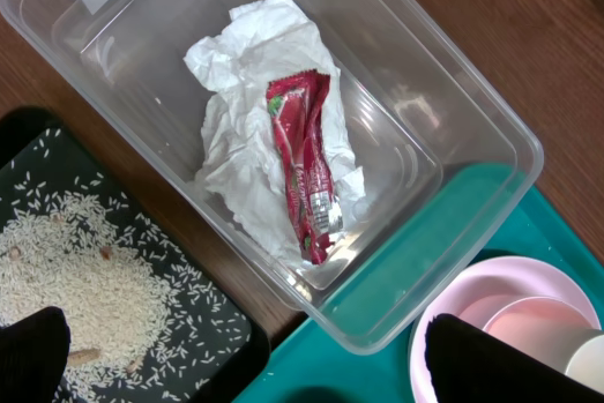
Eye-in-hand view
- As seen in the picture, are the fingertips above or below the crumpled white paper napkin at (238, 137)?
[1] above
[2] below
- [2]
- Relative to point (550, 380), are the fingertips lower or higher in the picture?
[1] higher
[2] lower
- [1]
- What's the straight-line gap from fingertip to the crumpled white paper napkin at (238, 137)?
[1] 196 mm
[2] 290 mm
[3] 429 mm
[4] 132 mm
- [1]
